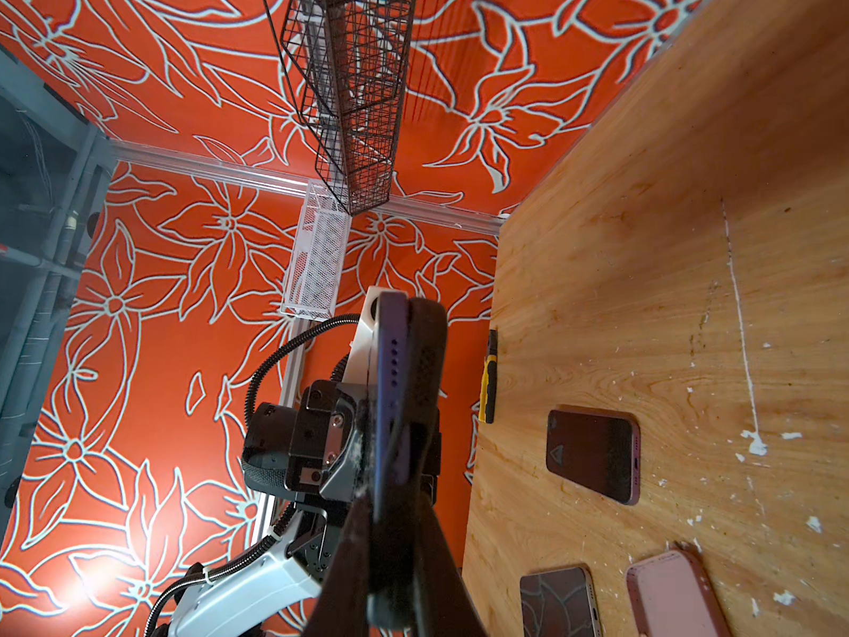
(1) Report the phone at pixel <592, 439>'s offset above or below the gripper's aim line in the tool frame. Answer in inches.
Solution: 8 in down
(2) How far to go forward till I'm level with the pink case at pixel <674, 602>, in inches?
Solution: roughly 3 in
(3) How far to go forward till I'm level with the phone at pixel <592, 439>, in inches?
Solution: roughly 8 in
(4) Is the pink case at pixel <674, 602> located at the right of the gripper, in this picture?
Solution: yes
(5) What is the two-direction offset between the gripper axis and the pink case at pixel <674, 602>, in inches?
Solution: 8 in to the right, 8 in down
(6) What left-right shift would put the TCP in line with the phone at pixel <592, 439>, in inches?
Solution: 8 in to the right
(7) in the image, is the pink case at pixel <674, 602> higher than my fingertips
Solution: no
